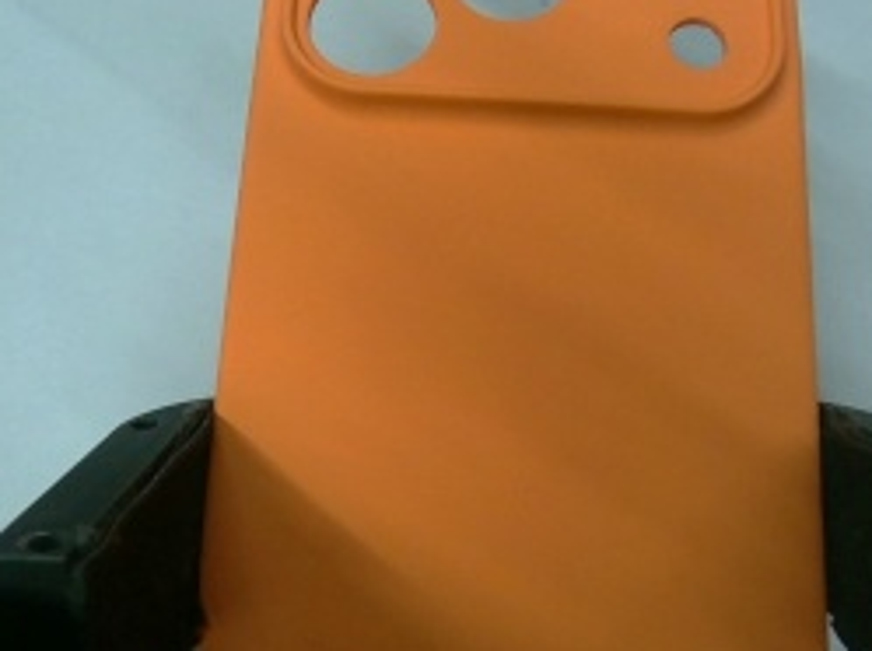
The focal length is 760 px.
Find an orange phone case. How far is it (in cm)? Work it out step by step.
Pixel: (513, 579)
Edges: (222, 385), (814, 385)
Apparent span = 814 − 222 = 592 px
True span ≈ 6.5 cm
Depth = focal length × true span / apparent span = 760 × 6.5 / 592 = 8.3 cm
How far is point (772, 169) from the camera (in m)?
0.087
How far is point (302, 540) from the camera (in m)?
0.080
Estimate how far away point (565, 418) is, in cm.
8.2
